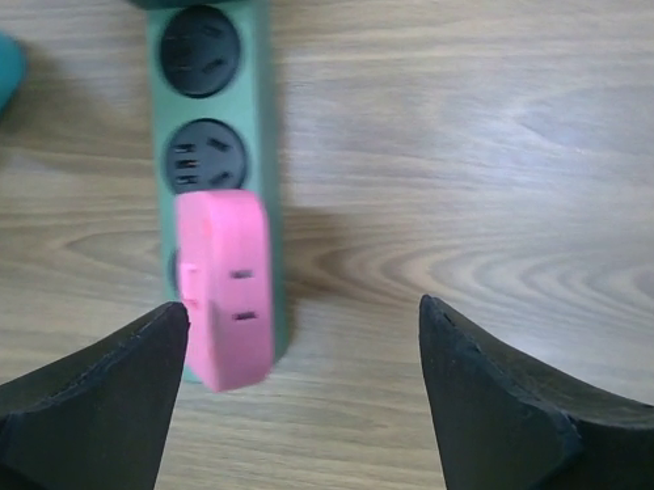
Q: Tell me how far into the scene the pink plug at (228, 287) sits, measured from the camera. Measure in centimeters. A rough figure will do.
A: 15 centimeters.
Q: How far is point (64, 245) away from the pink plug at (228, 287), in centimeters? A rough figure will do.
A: 14 centimeters.
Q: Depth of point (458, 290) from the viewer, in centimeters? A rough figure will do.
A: 23 centimeters.
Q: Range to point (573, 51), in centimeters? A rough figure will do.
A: 22 centimeters.
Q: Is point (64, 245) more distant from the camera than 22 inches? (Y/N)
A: N.
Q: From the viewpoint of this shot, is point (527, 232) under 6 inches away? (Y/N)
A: N.
